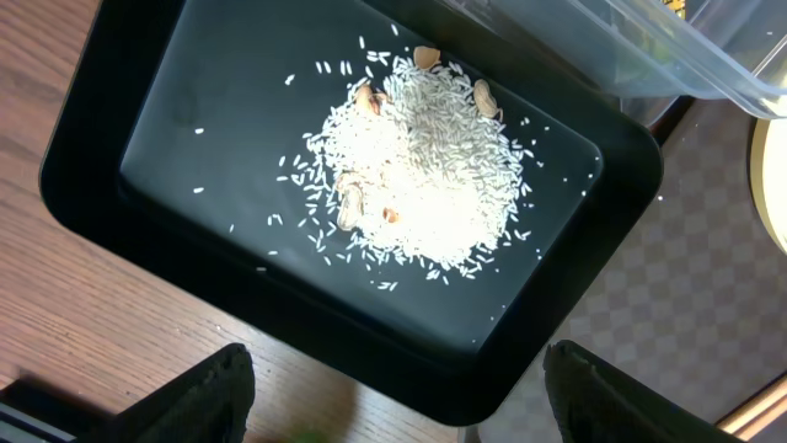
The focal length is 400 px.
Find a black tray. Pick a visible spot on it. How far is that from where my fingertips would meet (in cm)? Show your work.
Where the fingertips would meet: pixel (392, 363), depth ≈ 9.5 cm
Black tray: pixel (427, 340), depth ≈ 25.5 cm
Forward = object depth - fingertip depth = 25.5 - 9.5 = 16.0 cm
Right of the fingertips ≈ 2.1 cm
Down from the fingertips ≈ 4.1 cm
Distance = sqrt(forward^2 + right^2 + down^2) = sqrt(16.0^2 + 2.1^2 + 4.1^2) = 16.6 cm
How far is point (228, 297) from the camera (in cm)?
22.1
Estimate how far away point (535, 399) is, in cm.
26.2
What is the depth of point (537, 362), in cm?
25.6
